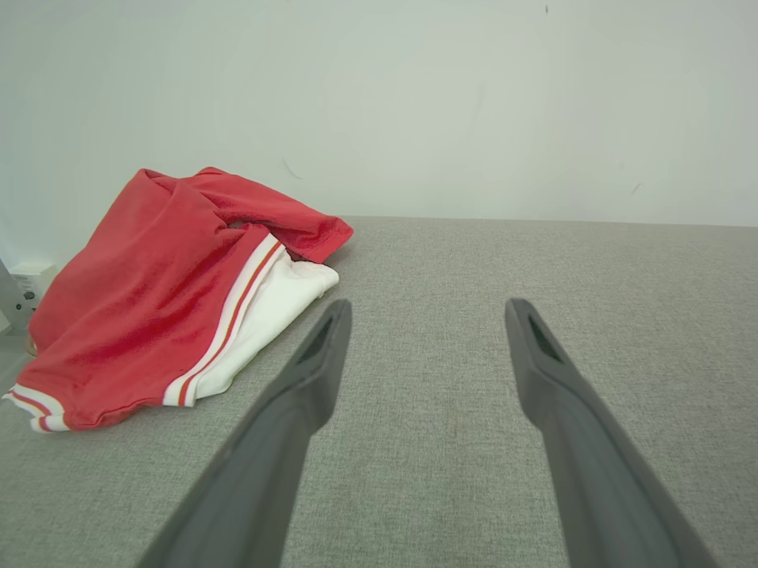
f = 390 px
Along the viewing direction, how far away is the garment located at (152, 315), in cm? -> Around 26.1 centimetres.
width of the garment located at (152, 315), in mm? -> Looks like 226 millimetres.
